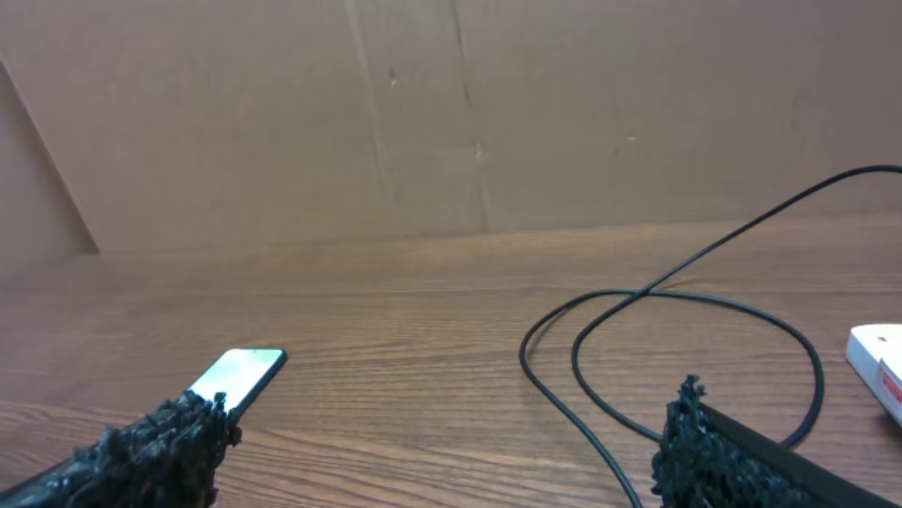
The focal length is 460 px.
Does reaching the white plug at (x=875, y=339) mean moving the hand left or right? right
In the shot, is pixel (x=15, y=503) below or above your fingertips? below
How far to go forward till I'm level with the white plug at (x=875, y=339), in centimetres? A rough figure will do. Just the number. 19
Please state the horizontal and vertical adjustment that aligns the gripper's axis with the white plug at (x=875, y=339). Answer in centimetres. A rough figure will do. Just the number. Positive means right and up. [29, -11]
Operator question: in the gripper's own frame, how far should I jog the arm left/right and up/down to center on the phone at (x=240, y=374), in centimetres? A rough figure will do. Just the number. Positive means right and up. [-20, -22]
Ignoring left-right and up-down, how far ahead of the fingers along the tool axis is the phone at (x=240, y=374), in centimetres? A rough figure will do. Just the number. 27
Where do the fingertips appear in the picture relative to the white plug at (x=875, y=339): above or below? below
